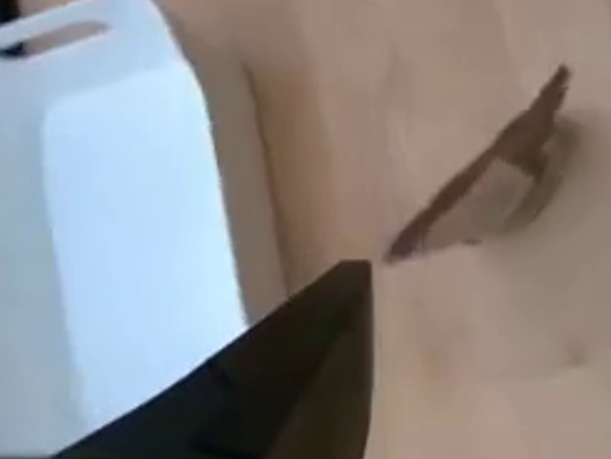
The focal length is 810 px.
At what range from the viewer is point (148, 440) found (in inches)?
2.54

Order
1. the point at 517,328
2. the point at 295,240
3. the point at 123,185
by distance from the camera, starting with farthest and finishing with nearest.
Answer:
the point at 123,185 > the point at 295,240 > the point at 517,328

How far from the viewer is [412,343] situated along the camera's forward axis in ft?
1.19

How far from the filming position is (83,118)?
431 millimetres

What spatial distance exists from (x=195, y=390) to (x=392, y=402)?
0.30 meters

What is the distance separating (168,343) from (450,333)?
14.0 centimetres

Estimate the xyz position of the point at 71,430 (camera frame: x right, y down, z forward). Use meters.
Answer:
(-0.111, 0.096, 0.419)

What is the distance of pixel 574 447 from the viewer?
1.094 ft

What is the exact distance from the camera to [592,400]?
33.0 centimetres

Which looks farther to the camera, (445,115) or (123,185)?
(123,185)

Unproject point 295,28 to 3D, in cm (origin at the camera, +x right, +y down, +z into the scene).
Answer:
(-0.4, -9.7, 38.9)

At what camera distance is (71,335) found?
43.2cm

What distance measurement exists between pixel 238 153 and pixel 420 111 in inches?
3.28

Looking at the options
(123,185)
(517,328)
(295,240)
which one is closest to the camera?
(517,328)

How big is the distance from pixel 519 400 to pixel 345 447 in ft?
0.90

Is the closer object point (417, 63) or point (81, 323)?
point (417, 63)

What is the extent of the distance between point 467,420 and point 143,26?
0.727 ft

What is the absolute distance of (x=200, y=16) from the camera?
0.41 meters

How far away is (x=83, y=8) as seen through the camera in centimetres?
34.1

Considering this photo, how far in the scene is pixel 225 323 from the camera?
1.307 ft

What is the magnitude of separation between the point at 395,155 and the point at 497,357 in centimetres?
10.1

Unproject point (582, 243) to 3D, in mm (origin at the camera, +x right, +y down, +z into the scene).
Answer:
(118, 6, 332)

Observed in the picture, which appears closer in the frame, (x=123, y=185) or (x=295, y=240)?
(x=295, y=240)
